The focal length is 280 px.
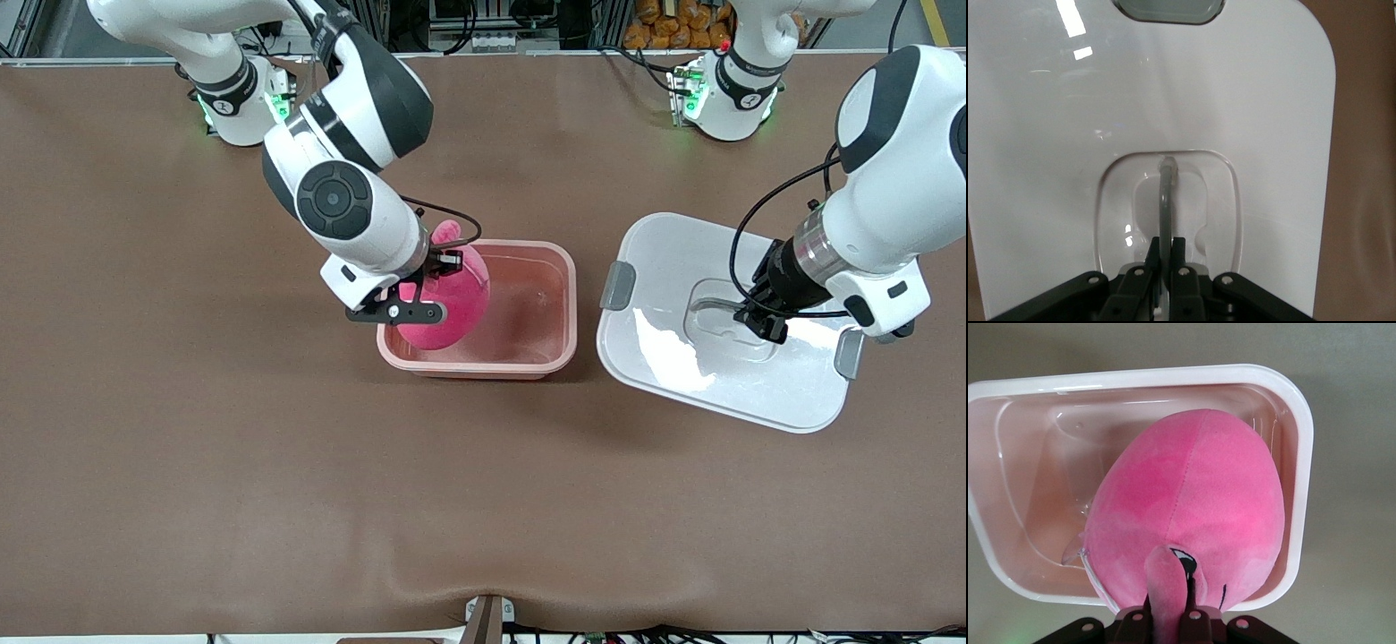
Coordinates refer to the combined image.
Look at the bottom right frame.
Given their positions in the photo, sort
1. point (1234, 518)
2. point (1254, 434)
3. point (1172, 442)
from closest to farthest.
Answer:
point (1234, 518)
point (1172, 442)
point (1254, 434)

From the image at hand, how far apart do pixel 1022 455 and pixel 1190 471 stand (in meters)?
0.25

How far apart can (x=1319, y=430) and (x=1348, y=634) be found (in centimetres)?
35.3

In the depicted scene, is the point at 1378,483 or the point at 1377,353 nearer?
the point at 1377,353

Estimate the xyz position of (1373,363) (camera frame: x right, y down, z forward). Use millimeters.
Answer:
(219, -138, 317)

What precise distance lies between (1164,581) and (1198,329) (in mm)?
302

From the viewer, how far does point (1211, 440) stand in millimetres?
207

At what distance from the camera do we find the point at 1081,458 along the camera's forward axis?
0.40 m

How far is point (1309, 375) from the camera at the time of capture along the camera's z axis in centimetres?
33.1

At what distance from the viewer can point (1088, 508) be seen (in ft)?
1.39

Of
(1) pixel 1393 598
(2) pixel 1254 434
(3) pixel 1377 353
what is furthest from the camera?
(1) pixel 1393 598

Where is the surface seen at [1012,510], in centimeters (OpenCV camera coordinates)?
(-19.6, 3.1, 33.0)

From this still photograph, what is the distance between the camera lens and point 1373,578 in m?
0.41

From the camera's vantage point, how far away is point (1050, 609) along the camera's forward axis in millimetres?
525

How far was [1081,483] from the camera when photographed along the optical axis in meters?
0.41

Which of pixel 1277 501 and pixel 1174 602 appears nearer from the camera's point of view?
pixel 1174 602

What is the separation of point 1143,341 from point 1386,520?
0.40m

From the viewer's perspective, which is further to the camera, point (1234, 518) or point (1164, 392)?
point (1164, 392)

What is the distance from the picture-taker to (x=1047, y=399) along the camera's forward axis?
0.36 meters

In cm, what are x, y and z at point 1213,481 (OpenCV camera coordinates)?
(2.1, -0.1, 19.0)

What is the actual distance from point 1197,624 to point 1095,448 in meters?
0.33

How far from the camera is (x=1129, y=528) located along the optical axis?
17.8 cm

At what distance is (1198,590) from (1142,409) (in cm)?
27.6
